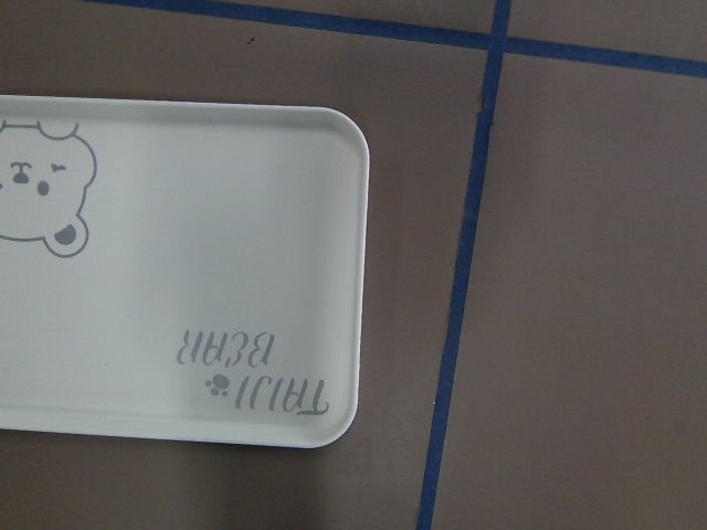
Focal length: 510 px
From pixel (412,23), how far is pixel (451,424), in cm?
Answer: roughly 27.0 centimeters
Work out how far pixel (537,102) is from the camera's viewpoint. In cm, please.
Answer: roughly 33.5 centimeters
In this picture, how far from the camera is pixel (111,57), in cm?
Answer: roughly 33.9 centimeters
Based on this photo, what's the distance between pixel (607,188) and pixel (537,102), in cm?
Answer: roughly 7.3 centimeters
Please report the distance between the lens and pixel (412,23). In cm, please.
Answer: roughly 33.4 centimeters
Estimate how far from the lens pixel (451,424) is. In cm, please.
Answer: roughly 35.2 centimeters
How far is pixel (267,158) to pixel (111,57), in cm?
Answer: roughly 12.4 centimeters
